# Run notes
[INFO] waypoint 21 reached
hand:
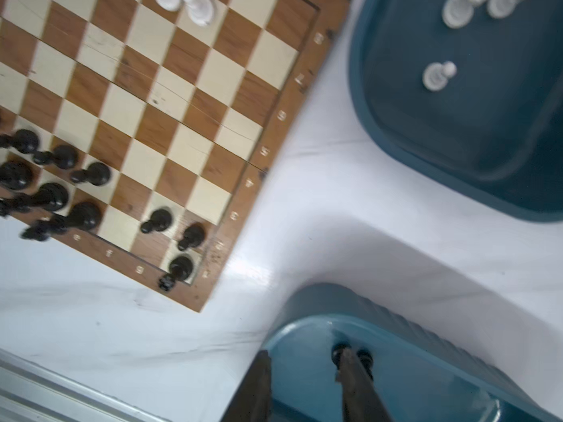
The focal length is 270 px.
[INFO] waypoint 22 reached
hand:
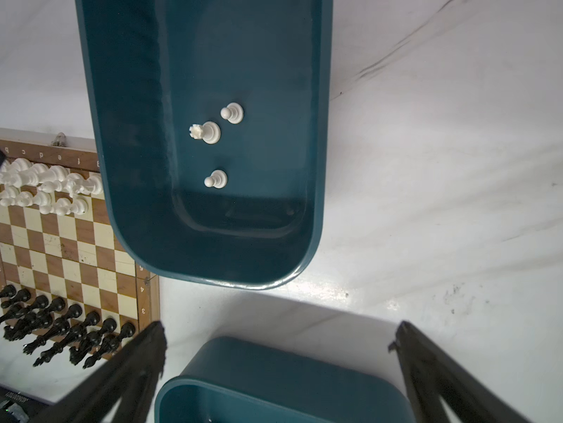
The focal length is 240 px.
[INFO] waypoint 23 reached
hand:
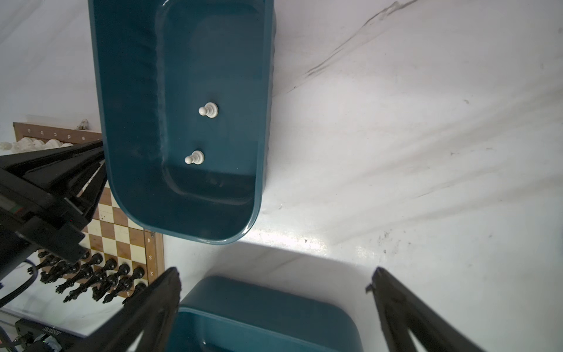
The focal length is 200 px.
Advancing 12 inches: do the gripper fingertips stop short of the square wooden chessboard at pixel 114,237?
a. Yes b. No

b

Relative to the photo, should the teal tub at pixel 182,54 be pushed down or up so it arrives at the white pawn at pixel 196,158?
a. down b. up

a

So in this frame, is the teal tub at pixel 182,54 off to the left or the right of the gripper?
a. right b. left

b

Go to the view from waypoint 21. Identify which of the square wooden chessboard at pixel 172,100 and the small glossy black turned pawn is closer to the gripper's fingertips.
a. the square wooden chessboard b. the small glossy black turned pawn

a

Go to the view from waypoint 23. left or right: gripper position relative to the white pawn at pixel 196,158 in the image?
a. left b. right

b

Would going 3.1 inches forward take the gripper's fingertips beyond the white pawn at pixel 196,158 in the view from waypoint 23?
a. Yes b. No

b

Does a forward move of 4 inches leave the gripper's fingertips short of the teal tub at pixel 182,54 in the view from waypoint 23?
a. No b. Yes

b

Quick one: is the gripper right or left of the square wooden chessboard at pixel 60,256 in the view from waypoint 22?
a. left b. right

b

